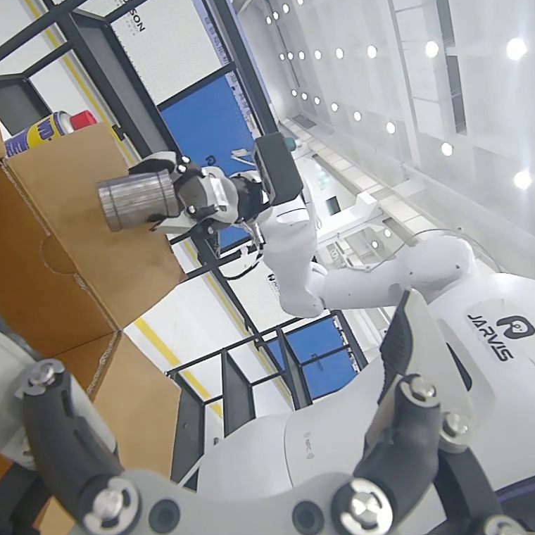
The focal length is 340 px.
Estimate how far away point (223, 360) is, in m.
1.778
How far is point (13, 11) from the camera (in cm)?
191.3
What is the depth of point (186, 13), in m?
2.304
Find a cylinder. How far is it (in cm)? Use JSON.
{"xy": [137, 199], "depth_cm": 37.2}
